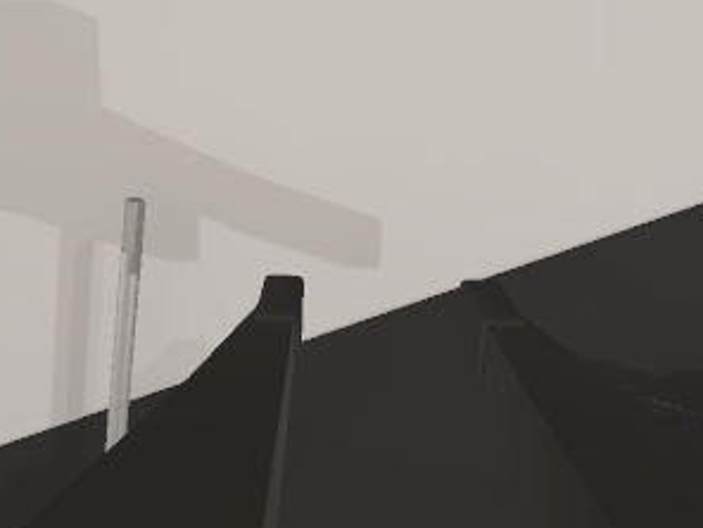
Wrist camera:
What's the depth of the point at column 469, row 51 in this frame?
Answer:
11.5 cm
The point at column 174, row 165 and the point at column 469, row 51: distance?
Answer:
6.1 cm
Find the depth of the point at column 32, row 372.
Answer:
13.8 cm
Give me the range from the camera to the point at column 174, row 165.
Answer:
12.2 cm
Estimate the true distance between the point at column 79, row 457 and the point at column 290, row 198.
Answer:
7.8 cm
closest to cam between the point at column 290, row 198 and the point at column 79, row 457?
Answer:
the point at column 290, row 198
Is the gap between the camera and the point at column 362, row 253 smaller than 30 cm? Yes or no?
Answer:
yes
